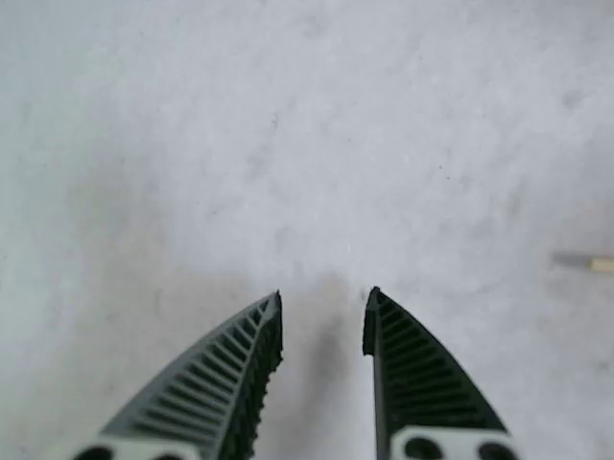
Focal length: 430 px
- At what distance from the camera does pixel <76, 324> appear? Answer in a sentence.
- The distance between the lens and pixel <76, 324> is 0.156 m.
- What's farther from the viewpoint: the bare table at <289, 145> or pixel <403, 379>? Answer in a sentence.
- Of the two, the bare table at <289, 145> and pixel <403, 379>, the farther is the bare table at <289, 145>.
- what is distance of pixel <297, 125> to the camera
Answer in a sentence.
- The depth of pixel <297, 125> is 0.158 m.
